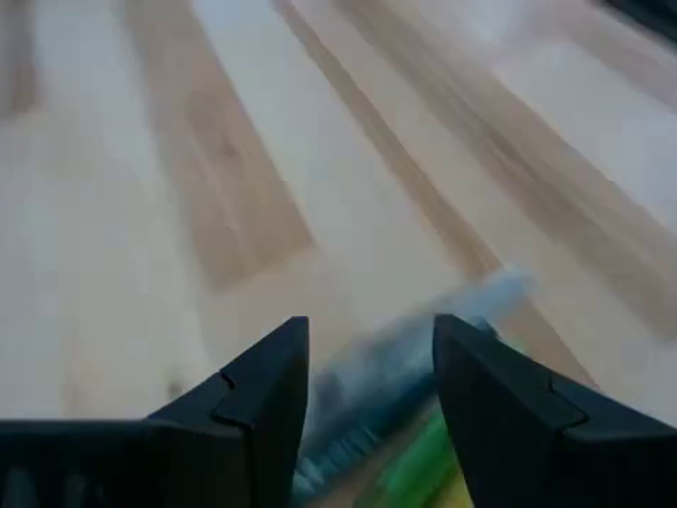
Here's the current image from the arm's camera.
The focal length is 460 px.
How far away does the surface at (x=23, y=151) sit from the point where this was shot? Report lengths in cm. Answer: 21.2 cm
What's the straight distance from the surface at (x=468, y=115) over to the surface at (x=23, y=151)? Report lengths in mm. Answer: 202 mm
